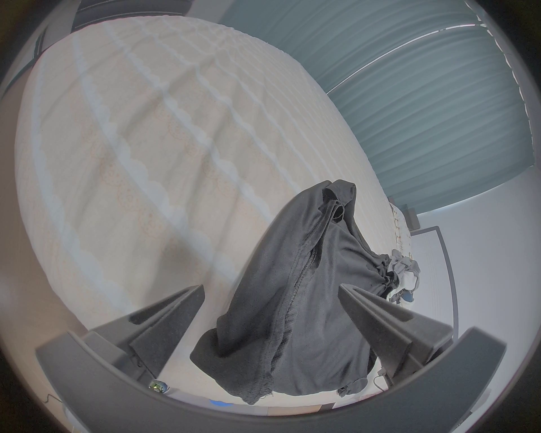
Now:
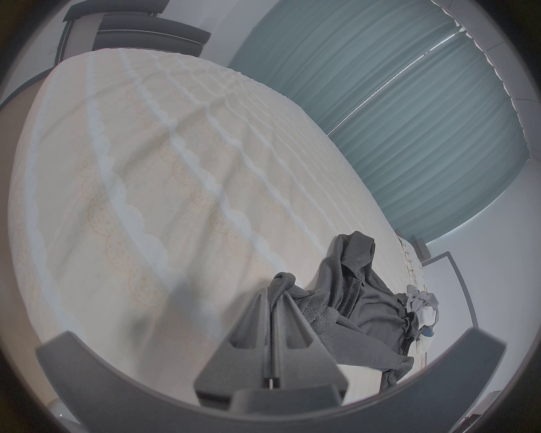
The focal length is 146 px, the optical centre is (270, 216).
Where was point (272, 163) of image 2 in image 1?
[261, 119]
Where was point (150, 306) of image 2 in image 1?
[156, 237]
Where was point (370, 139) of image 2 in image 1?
[372, 102]
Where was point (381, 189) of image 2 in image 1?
[377, 155]
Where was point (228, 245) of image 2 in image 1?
[218, 189]
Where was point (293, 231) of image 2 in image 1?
[277, 180]
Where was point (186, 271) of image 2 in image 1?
[184, 208]
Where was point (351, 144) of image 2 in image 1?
[349, 107]
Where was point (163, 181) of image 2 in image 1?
[161, 138]
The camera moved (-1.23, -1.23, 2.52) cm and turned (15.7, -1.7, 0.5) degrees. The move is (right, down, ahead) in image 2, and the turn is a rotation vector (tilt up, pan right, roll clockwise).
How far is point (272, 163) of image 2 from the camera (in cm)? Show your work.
Match in image 1: (261, 119)
Lens distortion: too large to triangulate
Estimated depth: about 22.6 cm
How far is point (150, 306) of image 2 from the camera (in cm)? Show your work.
Match in image 1: (156, 237)
Lens distortion: too large to triangulate
Estimated depth: about 6.3 cm
